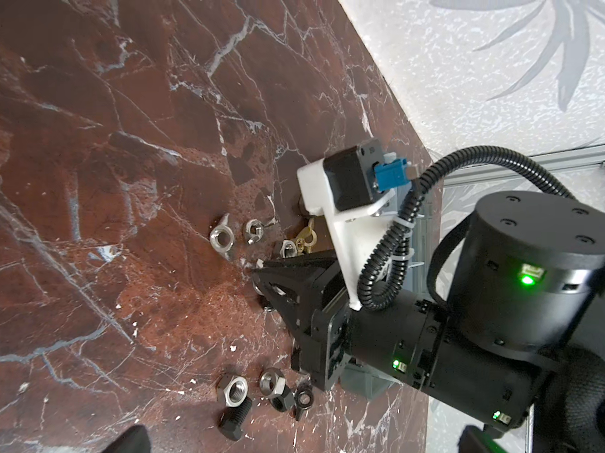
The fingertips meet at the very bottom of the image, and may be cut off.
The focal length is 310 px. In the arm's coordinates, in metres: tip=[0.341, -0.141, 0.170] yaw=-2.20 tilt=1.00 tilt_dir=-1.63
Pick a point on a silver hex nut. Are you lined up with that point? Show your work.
Silver hex nut: pixel (234, 389)
Spot straight below the gripper: (99, 360)
Offset right in the picture ~ 0.103 m
Offset up in the picture ~ -0.046 m
Picture right, in the arm's axes = (cos(yaw), sin(yaw)) = (cos(-2.20), sin(-2.20)) = (-0.589, -0.808)
Picture up, in the arm's axes = (-sin(yaw), cos(yaw)) = (0.808, -0.589)
Move = offset right * picture right + offset up * picture up = 0.103 * (-0.589, -0.808) + (-0.046) * (0.808, -0.589) = (-0.098, -0.056) m
Goal = tip + move = (0.341, -0.141) + (-0.098, -0.056) = (0.243, -0.197) m
Length of the move = sqrt((-0.098)**2 + (-0.056)**2) = 0.113 m
Lined up (within 0.02 m)? 0.113 >= 0.02, so no
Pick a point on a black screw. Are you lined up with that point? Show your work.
Black screw: pixel (236, 420)
Spot straight below the gripper: (99, 360)
Offset right in the picture ~ 0.098 m
Offset up in the picture ~ -0.067 m
Picture right, in the arm's axes = (cos(yaw), sin(yaw)) = (cos(-2.20), sin(-2.20)) = (-0.589, -0.808)
Picture up, in the arm's axes = (-sin(yaw), cos(yaw)) = (0.808, -0.589)
Move = offset right * picture right + offset up * picture up = 0.098 * (-0.589, -0.808) + (-0.067) * (0.808, -0.589) = (-0.112, -0.040) m
Goal = tip + move = (0.341, -0.141) + (-0.112, -0.040) = (0.229, -0.181) m
Length of the move = sqrt((-0.112)**2 + (-0.040)**2) = 0.119 m
Lined up (within 0.02 m)? 0.119 >= 0.02, so no
